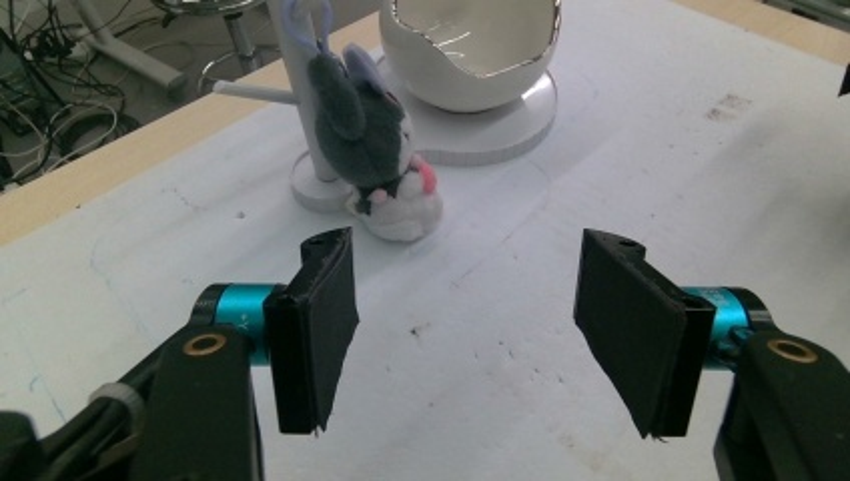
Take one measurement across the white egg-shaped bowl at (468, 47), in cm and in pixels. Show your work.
Actual span ≈ 11.9 cm
Opposite edges: (385, 56), (550, 56)
Span in pixels = 550 - 385 = 165 px
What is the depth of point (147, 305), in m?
0.272
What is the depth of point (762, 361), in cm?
6.1
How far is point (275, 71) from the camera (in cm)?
43.9
